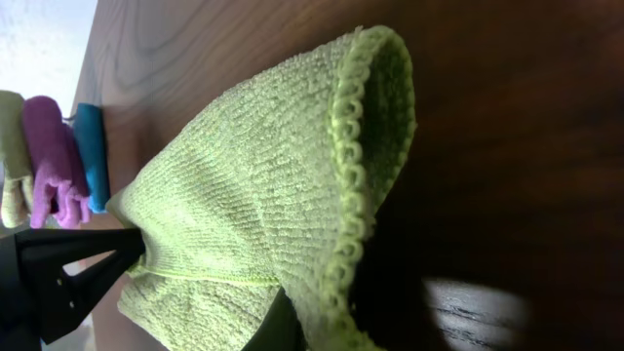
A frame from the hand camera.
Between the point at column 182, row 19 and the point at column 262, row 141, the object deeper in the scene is the point at column 182, row 19.
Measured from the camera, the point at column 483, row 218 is 0.063 m away.
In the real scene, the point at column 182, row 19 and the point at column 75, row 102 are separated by 0.610 m, point to point.
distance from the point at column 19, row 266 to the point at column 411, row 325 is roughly 0.236 m
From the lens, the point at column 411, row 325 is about 0.078 m away.
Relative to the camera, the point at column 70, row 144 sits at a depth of 0.398 m.
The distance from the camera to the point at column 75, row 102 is 0.626 m.
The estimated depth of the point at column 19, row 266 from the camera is 0.194 m.
